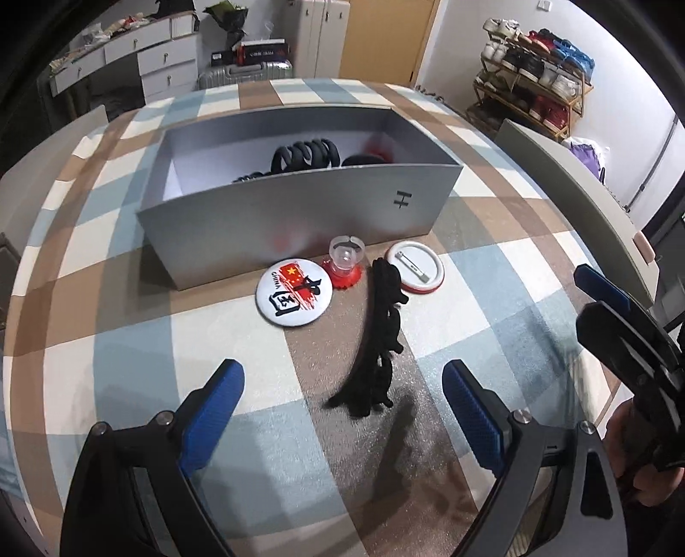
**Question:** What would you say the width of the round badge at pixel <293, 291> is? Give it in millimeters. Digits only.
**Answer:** 42

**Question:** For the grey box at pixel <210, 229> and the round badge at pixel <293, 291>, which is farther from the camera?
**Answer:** round badge

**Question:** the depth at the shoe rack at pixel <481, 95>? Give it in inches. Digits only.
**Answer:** 46.7

